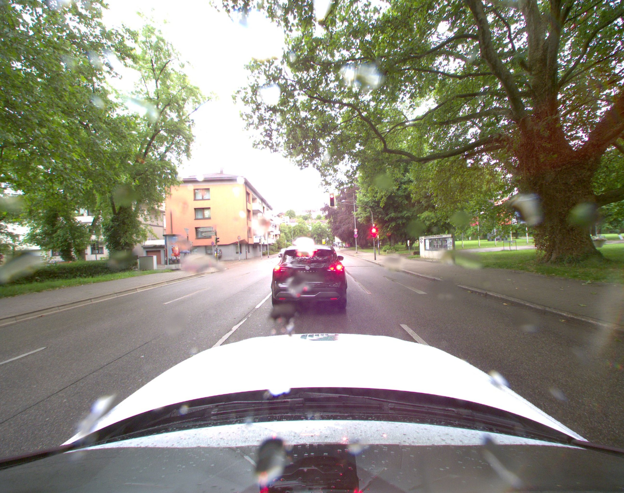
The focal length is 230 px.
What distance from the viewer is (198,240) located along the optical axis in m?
33.7

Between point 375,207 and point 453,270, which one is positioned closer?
point 453,270

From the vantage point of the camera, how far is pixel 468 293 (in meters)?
7.31

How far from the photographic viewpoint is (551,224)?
960cm

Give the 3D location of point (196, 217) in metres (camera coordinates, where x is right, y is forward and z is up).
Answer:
(-17.52, 34.17, 3.92)

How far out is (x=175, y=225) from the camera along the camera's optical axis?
3358 cm

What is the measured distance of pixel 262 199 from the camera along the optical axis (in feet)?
160

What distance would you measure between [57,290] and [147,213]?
7.08 meters

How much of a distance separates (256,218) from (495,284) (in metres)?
40.5

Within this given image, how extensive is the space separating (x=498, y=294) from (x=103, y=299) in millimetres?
13074

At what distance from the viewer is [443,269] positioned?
12.1 m

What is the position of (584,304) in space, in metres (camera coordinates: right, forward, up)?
(5.76, 5.01, -1.27)

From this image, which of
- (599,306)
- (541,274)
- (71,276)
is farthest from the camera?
(71,276)

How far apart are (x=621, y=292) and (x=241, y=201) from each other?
113 feet

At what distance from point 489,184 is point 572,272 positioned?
1567 cm

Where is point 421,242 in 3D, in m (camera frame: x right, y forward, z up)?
(9.19, 20.34, 0.27)

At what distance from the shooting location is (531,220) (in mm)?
9216

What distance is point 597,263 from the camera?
824 centimetres

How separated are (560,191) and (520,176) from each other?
2434 millimetres

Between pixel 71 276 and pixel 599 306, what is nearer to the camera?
pixel 599 306

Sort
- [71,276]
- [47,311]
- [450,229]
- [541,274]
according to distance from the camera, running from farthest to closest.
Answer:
[450,229], [71,276], [541,274], [47,311]

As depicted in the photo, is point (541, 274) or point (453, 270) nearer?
point (541, 274)

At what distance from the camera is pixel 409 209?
104 feet
